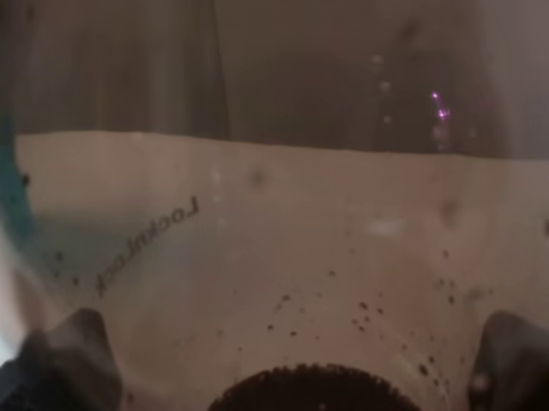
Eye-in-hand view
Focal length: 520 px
camera to the spot at (39, 385) distance pls
[cm] Approximately 9.3 centimetres.
What's the distance from my viewpoint to the spot at (533, 389)? [cm] Approximately 9.9 centimetres.
Can you measure the spot at (39, 385) to the spot at (533, 389)? [cm] Approximately 9.0 centimetres.
